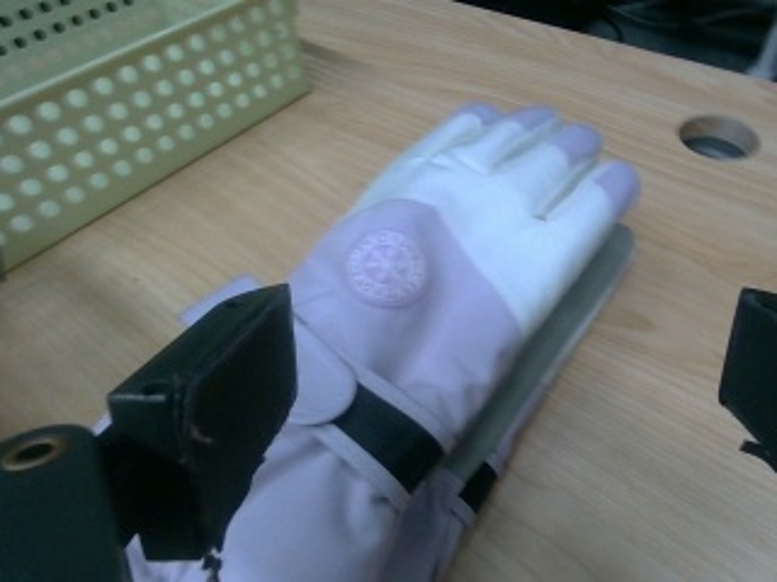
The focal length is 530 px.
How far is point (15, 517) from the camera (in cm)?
4.8
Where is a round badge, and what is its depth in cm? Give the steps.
Pixel: (387, 267)
Endpoints: (348, 267), (426, 267)
Size in pixels = 426 − 348 = 78 px
True size ≈ 2.6 cm
Depth = focal length × true size / size in pixels = 530 × 2.6 / 78 = 17.7 cm
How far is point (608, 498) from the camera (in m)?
0.200
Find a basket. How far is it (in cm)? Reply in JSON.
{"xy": [100, 90], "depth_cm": 28.7}
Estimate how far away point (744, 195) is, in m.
0.304
